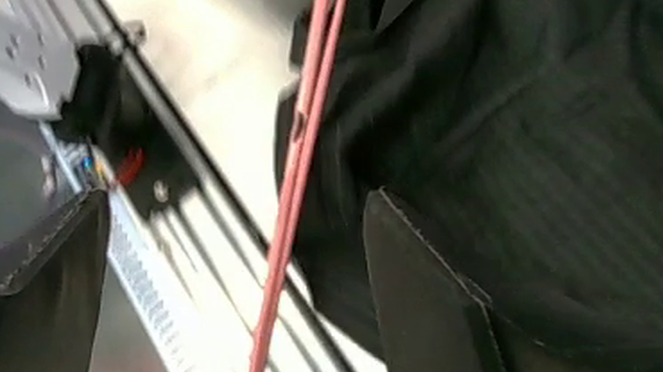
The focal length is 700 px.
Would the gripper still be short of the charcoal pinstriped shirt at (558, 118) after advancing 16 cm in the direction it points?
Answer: yes
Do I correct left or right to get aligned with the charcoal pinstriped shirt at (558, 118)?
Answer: right
